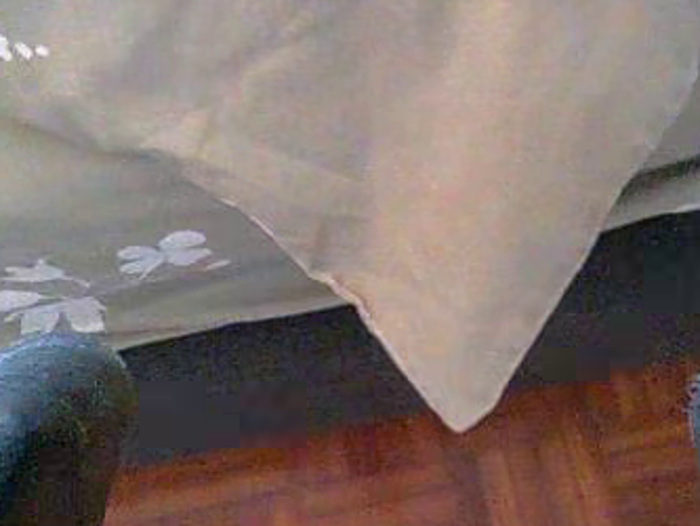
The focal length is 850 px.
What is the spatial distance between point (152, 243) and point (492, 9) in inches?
7.06

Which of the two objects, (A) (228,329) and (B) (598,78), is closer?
(B) (598,78)

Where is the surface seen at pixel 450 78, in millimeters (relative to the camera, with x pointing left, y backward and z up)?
(-29, -244, 52)

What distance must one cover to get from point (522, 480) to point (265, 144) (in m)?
0.508

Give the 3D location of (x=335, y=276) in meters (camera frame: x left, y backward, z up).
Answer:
(0.005, -0.300, -0.005)

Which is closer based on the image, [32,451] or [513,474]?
[32,451]

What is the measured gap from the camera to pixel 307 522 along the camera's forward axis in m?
0.679

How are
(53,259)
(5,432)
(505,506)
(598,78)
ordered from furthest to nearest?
(505,506), (53,259), (598,78), (5,432)

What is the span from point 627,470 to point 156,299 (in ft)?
1.535

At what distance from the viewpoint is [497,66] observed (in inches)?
9.27

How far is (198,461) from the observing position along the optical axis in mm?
699

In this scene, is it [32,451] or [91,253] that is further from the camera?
[91,253]

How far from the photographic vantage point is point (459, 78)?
243 millimetres

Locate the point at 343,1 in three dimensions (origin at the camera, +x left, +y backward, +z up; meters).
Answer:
(0.001, -0.232, 0.070)

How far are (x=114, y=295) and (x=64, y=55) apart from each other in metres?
0.154

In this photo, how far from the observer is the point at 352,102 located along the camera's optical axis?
0.255 metres

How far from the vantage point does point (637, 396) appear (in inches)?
27.97

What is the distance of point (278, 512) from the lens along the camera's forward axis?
0.684 m

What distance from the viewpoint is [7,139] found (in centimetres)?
29.2

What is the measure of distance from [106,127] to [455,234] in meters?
0.114

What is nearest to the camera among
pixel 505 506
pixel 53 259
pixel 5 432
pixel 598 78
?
pixel 5 432

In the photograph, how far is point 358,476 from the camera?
27.25 inches
